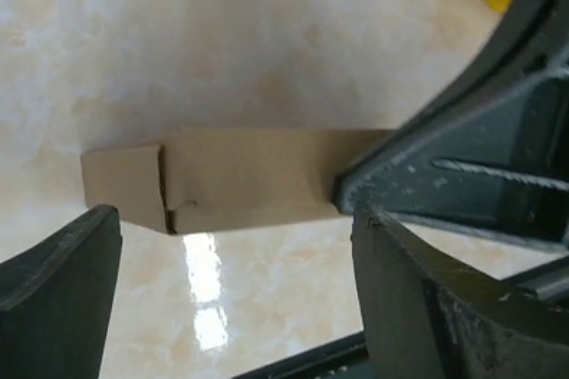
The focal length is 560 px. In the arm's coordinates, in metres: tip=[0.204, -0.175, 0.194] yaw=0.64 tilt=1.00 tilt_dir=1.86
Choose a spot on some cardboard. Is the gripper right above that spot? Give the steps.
Cardboard: at (201, 180)
Where the gripper would land: (170, 206)
Offset right in the picture ≈ 0.009 m
Offset up in the picture ≈ 0.010 m
Picture right, in the arm's axes = (cos(yaw), sin(yaw)) = (cos(0.64), sin(0.64)) = (0.802, 0.597)
Picture up, in the arm's axes = (-sin(yaw), cos(yaw)) = (-0.597, 0.802)
Move = offset right × picture right + offset up × picture up = 0.009 × (0.802, 0.597) + 0.010 × (-0.597, 0.802) = (0.001, 0.013) m
New position = tip + move = (0.204, -0.175) + (0.001, 0.013) = (0.205, -0.162) m
Length of the move = √(0.001² + 0.013²) = 0.013 m
Lined up (within 0.02 m)? 0.013 < 0.02, so yes
